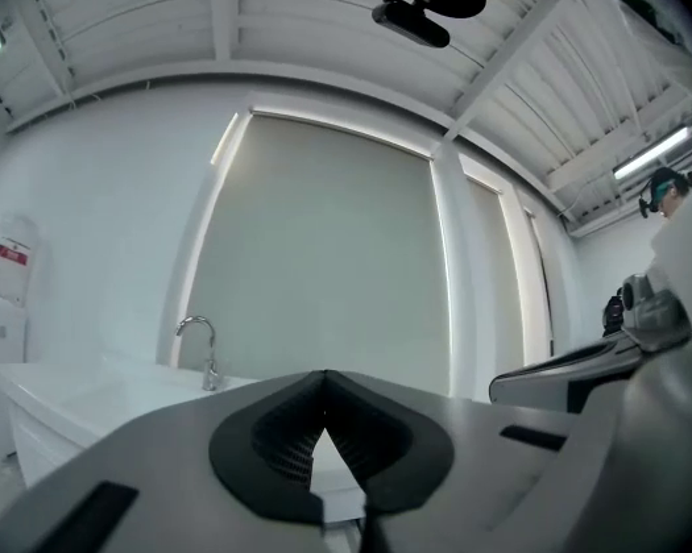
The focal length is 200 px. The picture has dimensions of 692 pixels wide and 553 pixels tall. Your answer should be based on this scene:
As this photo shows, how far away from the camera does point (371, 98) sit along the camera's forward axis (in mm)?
1335

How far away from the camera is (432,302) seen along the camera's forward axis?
3.999 feet

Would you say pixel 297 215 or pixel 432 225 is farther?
pixel 432 225

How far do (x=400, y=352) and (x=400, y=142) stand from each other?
1610 millimetres

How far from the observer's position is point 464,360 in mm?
1103

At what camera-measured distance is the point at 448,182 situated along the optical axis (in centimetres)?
143.3

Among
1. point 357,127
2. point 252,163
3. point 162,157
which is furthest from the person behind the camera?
point 357,127

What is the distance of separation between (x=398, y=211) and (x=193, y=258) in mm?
1264

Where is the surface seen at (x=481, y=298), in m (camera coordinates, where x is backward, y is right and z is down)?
(-1.176, 0.881, 0.139)

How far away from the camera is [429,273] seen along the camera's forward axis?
1264 millimetres

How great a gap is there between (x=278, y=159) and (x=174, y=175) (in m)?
0.629

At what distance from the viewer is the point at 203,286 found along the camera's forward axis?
81.4cm

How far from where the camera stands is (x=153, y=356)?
53.3cm

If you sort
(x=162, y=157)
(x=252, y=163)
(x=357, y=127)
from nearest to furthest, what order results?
(x=162, y=157) < (x=252, y=163) < (x=357, y=127)

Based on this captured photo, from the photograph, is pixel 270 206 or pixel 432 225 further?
pixel 432 225

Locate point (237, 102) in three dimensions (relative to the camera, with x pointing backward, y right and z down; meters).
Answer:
(-0.954, -0.690, -1.182)

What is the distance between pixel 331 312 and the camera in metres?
0.990

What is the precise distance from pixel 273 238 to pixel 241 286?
0.970ft

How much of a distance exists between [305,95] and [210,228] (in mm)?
1198

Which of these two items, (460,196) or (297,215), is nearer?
(297,215)

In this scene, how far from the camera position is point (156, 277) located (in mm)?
601

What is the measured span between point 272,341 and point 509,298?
1.895 m

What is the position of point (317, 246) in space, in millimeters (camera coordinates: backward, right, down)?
(-1052, -155, -161)
